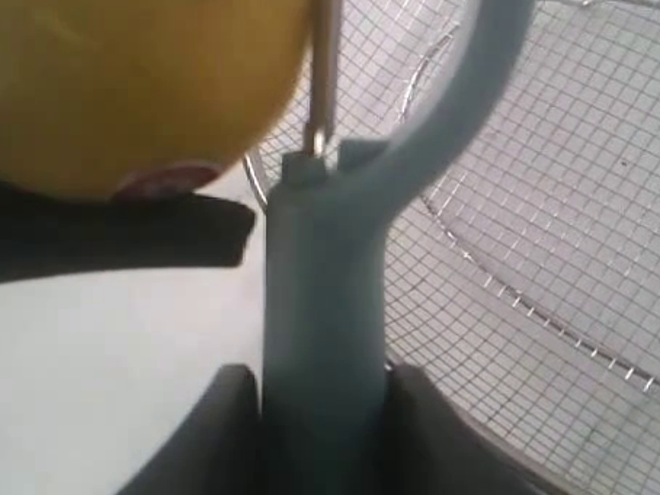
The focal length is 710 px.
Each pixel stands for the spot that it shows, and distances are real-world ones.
Query: How far apart, point to point, are the spot at (583, 224) and the spot at (628, 405)? Reply in plain English.
Result: Straight-line distance, the spot at (583, 224) to the spot at (628, 405): 6.7 cm.
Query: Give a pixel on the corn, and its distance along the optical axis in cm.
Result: I can't find the corn in this picture.
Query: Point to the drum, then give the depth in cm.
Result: This photo doesn't show any drum.
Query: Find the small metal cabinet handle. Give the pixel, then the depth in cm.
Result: This photo doesn't show any small metal cabinet handle.
Query: What depth would a depth sensor at the camera report for the spot at (563, 202)? Answer in a sentence.
Result: In this image, the depth of the spot at (563, 202) is roughly 28.0 cm.
